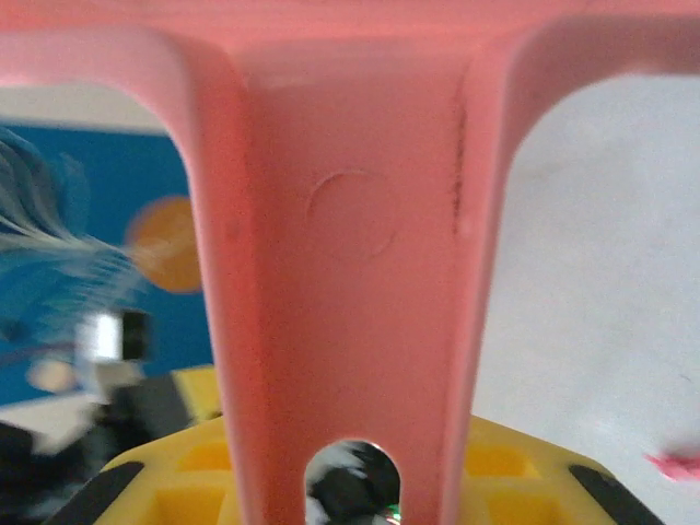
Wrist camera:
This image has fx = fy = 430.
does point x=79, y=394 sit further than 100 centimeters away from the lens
No.

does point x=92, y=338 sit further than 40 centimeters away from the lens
No.

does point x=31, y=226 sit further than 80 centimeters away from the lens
No.

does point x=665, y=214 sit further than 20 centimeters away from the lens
Yes.

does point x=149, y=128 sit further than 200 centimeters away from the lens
No.

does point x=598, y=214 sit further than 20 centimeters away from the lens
Yes.

